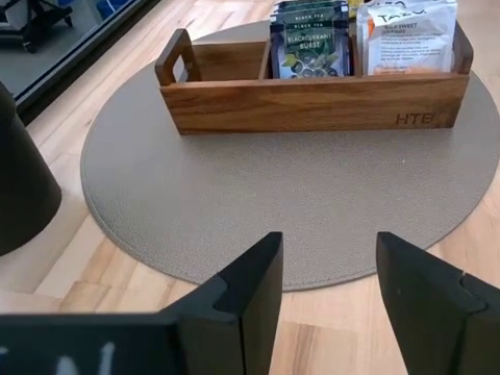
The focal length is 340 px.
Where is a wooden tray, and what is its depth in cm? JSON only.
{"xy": [229, 100], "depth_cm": 27.3}
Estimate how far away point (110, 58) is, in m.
0.410
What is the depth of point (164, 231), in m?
0.235
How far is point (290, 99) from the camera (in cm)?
26.9
